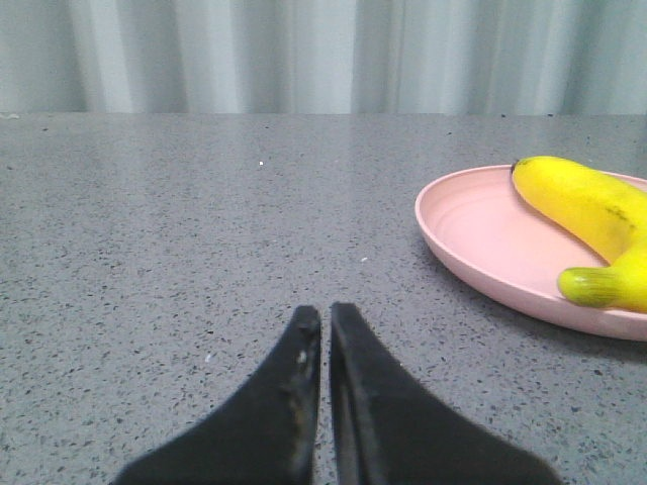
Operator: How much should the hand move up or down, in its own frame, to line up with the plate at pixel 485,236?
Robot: down by 5.8 cm
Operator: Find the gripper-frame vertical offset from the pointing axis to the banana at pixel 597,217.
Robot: down by 3.0 cm
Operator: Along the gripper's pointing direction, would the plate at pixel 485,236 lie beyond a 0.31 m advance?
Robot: no
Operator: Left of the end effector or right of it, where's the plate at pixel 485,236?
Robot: right
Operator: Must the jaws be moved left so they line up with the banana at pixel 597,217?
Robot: no
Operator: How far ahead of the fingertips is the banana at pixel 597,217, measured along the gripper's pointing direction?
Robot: around 18.2 cm
